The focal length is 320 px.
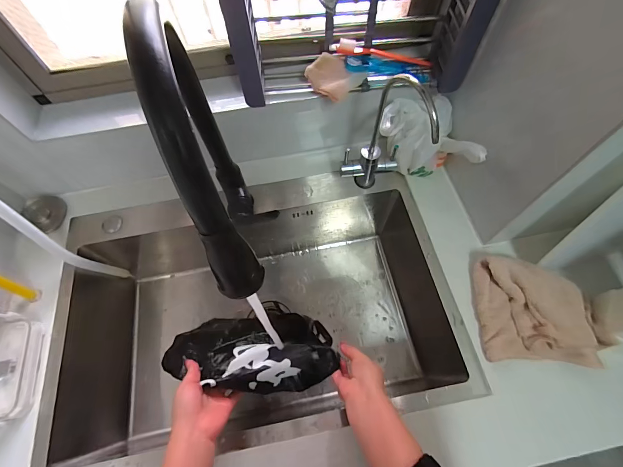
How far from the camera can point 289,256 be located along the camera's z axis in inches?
29.82

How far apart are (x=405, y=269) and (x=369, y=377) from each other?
11.53 inches

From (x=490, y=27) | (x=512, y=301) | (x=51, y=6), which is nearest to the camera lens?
(x=490, y=27)

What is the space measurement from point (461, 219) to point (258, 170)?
41.1 cm

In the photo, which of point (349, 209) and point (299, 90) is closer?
point (299, 90)

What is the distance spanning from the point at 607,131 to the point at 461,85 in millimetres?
242

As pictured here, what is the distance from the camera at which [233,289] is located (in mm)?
305

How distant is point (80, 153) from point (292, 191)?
0.418 m

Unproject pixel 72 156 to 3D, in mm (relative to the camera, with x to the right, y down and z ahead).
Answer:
(-453, -147, 596)

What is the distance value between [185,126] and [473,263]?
0.501 meters

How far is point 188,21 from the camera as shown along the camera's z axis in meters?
1.035

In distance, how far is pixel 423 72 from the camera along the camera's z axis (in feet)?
1.693

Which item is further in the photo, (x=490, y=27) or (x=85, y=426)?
(x=85, y=426)

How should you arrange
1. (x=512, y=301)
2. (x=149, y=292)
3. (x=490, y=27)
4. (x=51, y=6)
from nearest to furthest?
(x=490, y=27)
(x=512, y=301)
(x=51, y=6)
(x=149, y=292)

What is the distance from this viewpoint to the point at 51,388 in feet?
1.559

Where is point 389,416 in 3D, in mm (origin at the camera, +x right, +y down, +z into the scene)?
(88, 207, 357)

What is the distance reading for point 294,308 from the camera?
0.723 metres

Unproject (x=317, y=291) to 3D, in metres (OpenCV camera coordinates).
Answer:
(0.013, 0.135, 0.736)

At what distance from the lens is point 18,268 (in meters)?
0.543

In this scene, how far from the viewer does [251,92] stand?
1.587 ft

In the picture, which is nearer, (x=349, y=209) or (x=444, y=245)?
(x=444, y=245)

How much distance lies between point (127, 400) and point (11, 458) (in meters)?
0.194

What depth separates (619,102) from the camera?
31.0cm
